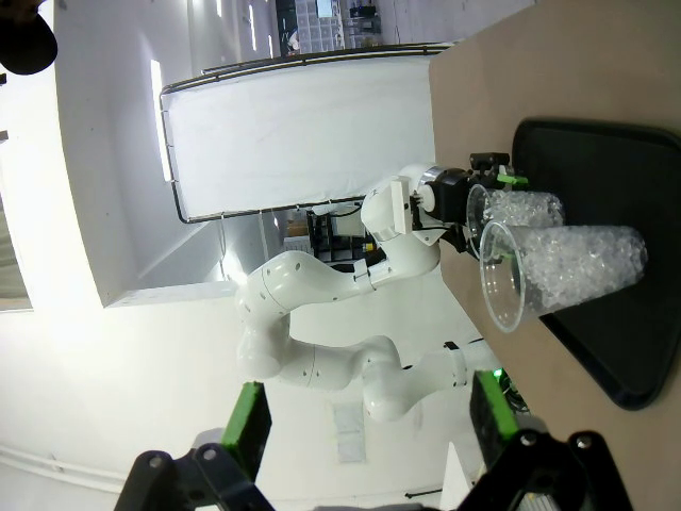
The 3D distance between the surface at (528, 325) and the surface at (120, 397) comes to 2.53 meters.
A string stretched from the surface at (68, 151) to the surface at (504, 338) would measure 2.35 meters.
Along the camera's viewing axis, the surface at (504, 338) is 0.63 meters out.
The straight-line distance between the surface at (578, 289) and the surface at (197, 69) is 4.45 meters.
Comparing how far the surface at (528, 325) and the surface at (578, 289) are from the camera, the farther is the surface at (528, 325).
